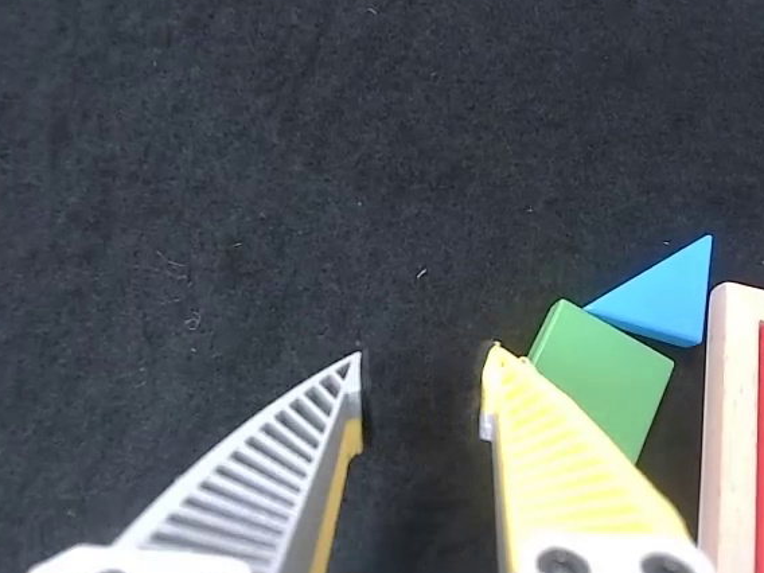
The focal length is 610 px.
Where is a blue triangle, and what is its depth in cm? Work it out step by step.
Position in the image: (662, 304)
Edge pixels: (646, 270), (692, 346)
Size in pixels = sqrt((692 - 646)^2 + (346 - 270)^2) = 89 px
True size ≈ 2.4 cm
Distance = focal length * true size / size in pixels = 610 * 2.4 / 89 = 16.4 cm
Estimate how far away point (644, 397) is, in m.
0.158
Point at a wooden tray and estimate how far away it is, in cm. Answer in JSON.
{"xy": [729, 431], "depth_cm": 16.1}
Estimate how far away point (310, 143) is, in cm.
18.2
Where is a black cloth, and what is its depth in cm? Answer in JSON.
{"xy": [254, 120], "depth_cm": 18.2}
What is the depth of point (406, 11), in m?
0.201
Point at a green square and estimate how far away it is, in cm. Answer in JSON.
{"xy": [604, 379], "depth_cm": 15.9}
